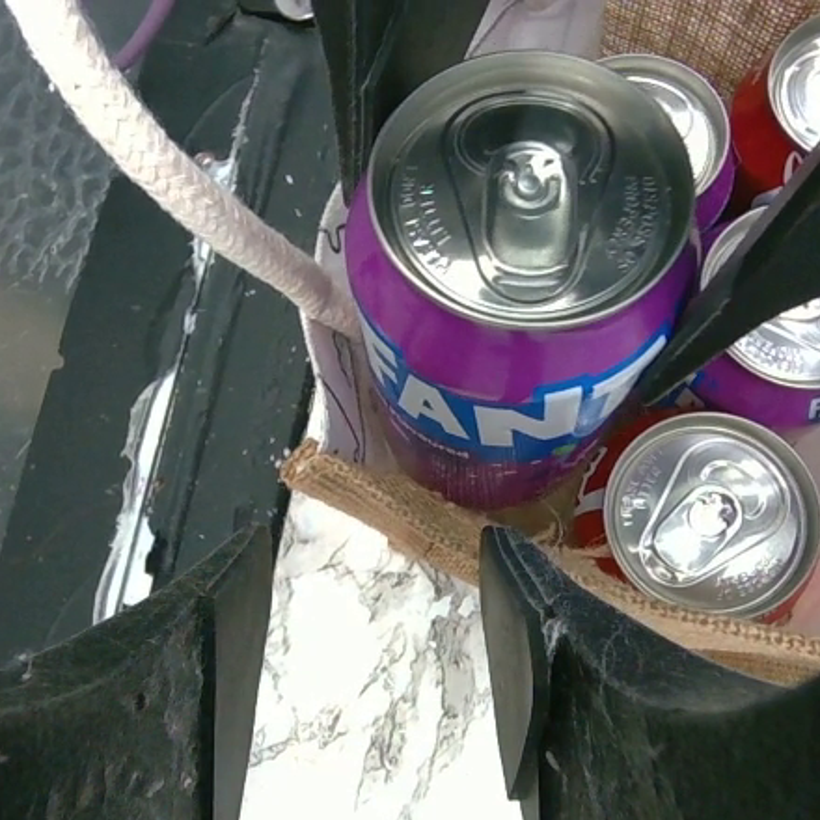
the red can seen at (789, 101) depth estimate: 206 mm
the purple beverage can seen at (520, 256) size along longest axis: 86 mm
line length the silver-topped can seen at (714, 526) to the red can seen at (789, 101): 124 mm
the purple beverage can seen at (520, 256) width (real): 56 mm
the purple beverage can seen at (520, 256) vs the silver-topped can seen at (714, 526) farther: The silver-topped can
